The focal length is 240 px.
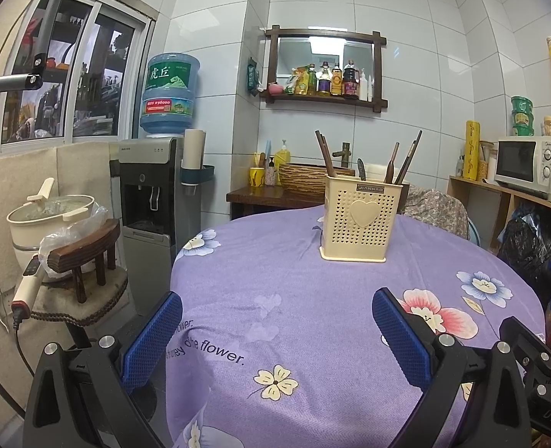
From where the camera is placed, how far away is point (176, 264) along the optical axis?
1.293 feet

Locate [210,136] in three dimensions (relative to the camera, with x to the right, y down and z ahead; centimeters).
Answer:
(-31.7, -42.6, 107.1)

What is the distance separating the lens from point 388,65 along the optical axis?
111.8cm

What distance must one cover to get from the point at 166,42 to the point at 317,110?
103.0cm

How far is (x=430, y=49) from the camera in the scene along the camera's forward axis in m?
0.995

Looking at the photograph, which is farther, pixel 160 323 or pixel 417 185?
pixel 417 185

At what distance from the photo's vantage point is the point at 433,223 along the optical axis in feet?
2.820

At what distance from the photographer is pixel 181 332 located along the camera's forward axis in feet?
0.770

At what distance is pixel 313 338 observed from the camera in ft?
0.779

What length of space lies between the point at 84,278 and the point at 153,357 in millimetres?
552

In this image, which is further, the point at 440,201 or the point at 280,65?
the point at 280,65

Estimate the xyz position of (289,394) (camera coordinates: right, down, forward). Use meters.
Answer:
(0.012, 0.146, 0.165)

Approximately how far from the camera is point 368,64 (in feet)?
3.782

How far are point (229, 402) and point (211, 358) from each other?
0.177 ft

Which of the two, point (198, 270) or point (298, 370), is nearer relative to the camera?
point (298, 370)

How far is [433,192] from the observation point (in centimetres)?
88.6

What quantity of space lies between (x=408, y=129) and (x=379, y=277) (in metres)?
1.256

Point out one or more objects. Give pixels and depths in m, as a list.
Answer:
- worktop (315, 331): 0.248 m
